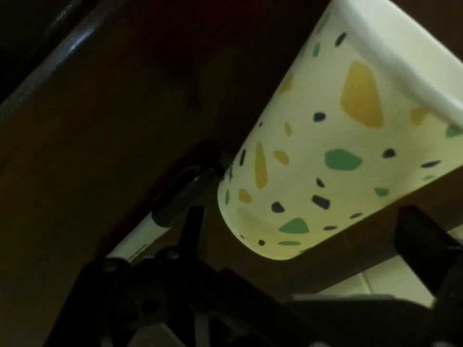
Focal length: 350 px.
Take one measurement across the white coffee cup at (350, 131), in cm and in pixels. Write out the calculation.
Actual span ≈ 7.0 cm
Edges: (306, 42), (388, 205)
Span in pixels = √((388 − 306)² + (205 − 42)²) = 182 px
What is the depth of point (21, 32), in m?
0.396
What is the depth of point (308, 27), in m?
0.166
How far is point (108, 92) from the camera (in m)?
0.175
